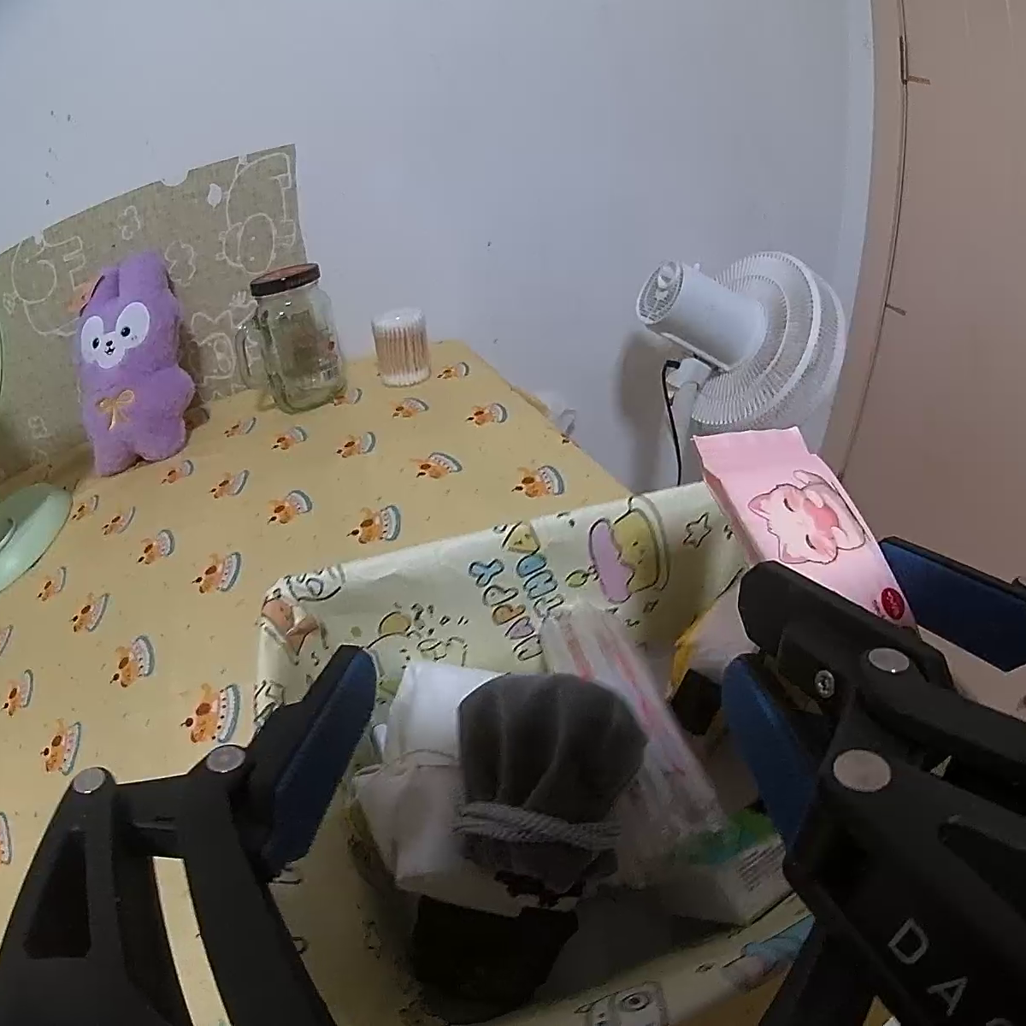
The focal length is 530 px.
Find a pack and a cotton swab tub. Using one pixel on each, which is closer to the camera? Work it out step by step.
Pack: at (797, 514), depth ≈ 12.0 cm
Cotton swab tub: at (401, 347), depth ≈ 50.3 cm
Compare the depths: 12.0 < 50.3
Answer: pack
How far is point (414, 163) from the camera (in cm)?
50.0
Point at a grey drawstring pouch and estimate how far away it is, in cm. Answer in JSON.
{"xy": [549, 736], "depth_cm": 11.9}
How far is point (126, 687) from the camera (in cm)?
22.4
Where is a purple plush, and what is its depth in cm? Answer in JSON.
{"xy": [130, 360], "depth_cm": 37.8}
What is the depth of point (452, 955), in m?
0.12
